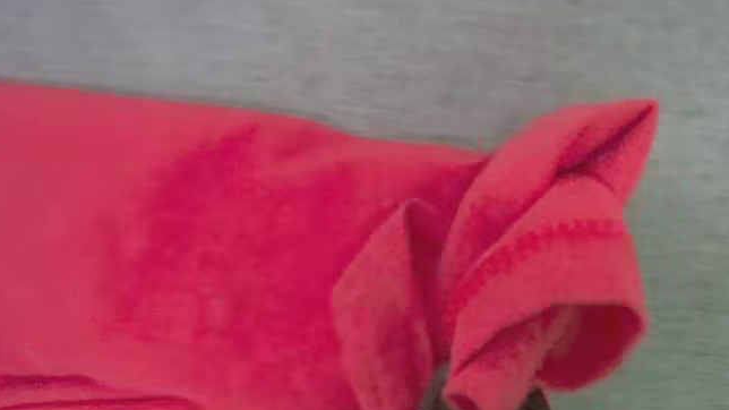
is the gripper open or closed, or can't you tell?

i can't tell, since barely any of the gripper shows at the bottom edge.

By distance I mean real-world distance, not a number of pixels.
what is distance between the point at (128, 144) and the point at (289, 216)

Roughly 4.4 centimetres.

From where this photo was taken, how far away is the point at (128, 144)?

Looks like 15.4 centimetres.

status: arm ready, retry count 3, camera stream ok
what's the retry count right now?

3 retries

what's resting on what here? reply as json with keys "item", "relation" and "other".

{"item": "pinkish-red cloth", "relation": "on", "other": "grey surface"}

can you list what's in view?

there's a piece of pinkish-red fabric with a folded, stitched end, a grey surface, and a bit of something dark at the bottom edge.

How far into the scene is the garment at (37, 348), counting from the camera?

The garment at (37, 348) sits about 14.9 centimetres away.

